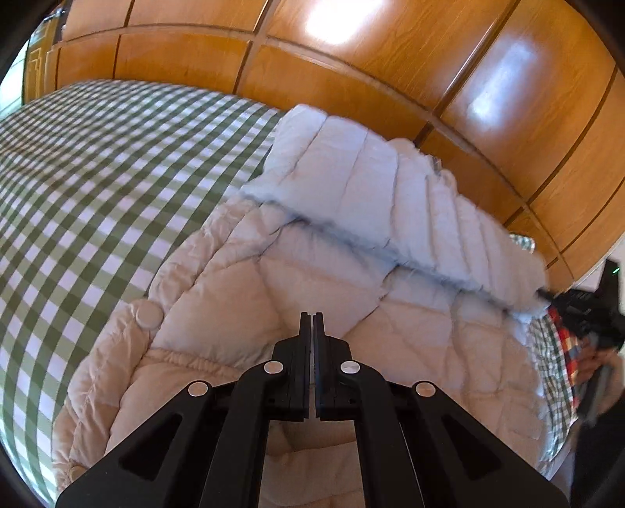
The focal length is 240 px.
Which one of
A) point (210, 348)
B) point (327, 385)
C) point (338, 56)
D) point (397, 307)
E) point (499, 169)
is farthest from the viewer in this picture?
point (499, 169)

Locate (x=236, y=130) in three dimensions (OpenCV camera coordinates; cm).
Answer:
(-9.5, -16.2, 26.3)

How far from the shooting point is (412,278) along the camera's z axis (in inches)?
7.88

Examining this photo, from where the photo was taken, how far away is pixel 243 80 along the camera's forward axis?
13.61 inches

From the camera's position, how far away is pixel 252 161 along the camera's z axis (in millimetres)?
233

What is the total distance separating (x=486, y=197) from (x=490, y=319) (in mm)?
387

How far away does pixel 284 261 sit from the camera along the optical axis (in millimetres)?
160

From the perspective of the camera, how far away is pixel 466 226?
22.7 centimetres

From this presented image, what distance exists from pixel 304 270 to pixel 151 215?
121 millimetres

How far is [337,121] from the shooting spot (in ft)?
0.766

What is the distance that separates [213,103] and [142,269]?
0.987 ft

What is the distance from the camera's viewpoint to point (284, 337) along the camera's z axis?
0.412 feet

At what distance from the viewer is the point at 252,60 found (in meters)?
0.314

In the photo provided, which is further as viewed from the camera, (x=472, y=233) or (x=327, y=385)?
(x=472, y=233)

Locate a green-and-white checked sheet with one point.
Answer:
(78,176)

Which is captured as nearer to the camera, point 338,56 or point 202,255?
point 202,255

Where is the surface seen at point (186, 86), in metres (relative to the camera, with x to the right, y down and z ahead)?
(-0.225, -0.309, 0.307)

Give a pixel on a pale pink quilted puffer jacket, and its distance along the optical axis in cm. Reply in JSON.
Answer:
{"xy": [219, 297], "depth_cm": 12.0}

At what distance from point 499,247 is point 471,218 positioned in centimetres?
5.9
